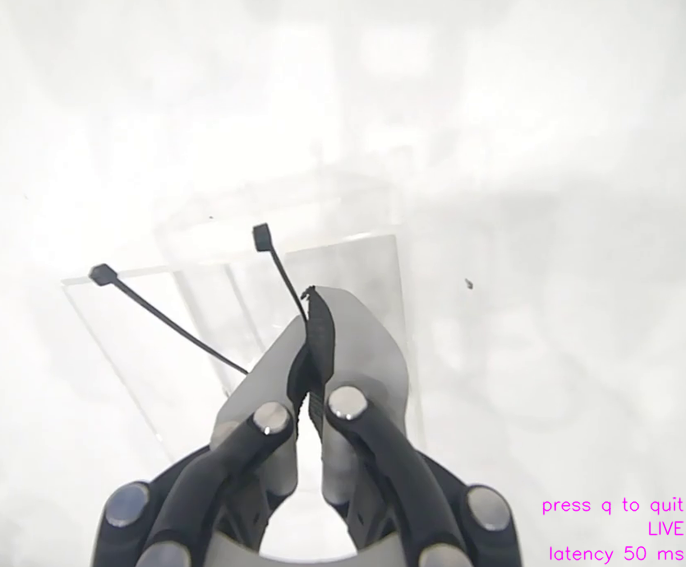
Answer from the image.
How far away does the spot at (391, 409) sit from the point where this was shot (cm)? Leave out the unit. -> 8.7
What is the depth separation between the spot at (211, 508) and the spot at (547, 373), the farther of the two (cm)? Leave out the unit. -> 7.2
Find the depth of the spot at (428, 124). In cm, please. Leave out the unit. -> 10.3
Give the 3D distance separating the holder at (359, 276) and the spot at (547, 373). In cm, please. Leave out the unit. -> 8.0
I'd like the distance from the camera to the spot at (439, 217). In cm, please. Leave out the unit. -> 11.4
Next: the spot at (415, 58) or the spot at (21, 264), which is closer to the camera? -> spot at (415, 58)
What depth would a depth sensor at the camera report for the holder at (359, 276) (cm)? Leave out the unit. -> 12.7
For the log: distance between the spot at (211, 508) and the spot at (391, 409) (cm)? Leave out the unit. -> 4.4
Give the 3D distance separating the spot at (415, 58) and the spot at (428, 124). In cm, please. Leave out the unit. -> 1.6
